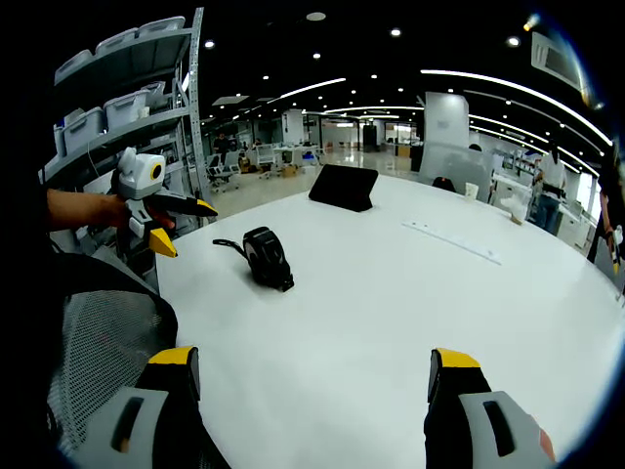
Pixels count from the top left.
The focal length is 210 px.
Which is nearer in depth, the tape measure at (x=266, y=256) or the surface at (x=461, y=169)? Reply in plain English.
Going with the tape measure at (x=266, y=256).
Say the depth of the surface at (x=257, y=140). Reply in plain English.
Looks like 194.6 inches.
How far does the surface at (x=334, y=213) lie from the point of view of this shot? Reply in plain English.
The surface at (x=334, y=213) sits about 22.8 inches away.
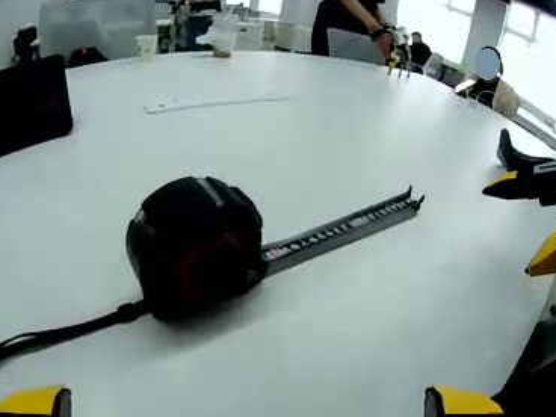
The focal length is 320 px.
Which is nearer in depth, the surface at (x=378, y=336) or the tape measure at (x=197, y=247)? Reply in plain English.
Going with the tape measure at (x=197, y=247).
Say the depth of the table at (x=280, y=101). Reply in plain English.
Looks like 24.7 inches.
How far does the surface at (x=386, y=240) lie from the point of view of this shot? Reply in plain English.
The surface at (x=386, y=240) sits about 12.3 inches away.
